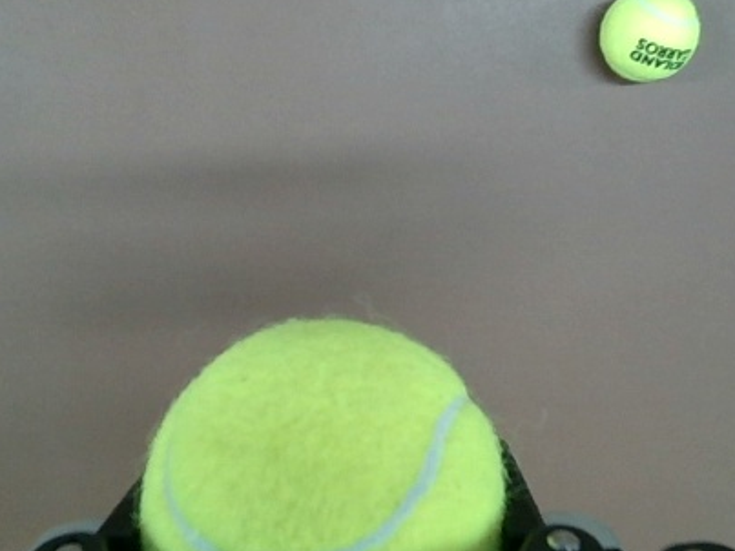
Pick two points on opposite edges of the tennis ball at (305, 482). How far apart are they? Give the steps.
Physical size ≈ 6.1 cm
Edges: (143, 482), (504, 482)
Size in the image = 504 − 143 = 361 px
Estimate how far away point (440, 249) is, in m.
0.58
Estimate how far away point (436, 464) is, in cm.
11.0
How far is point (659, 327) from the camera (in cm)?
58.6
